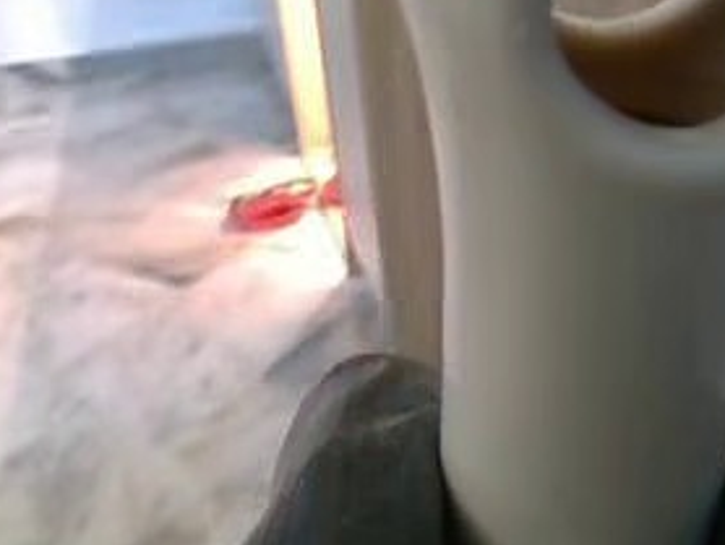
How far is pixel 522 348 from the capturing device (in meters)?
0.064

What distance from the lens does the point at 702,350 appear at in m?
0.062

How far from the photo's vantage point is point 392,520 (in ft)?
0.217

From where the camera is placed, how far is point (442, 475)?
0.239ft

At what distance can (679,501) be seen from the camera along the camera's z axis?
6.8 centimetres

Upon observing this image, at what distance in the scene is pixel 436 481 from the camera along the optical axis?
72 millimetres

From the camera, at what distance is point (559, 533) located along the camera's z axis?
0.224ft

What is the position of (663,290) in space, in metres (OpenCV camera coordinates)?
(0.017, 0.001, 0.060)

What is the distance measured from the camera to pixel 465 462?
0.232 feet

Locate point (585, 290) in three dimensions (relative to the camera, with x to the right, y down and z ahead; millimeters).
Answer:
(13, 1, 60)

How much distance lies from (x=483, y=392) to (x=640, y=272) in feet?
0.045

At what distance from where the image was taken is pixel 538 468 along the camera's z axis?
0.218 feet

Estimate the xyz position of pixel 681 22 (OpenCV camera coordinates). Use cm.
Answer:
(2.0, -1.6, 6.6)
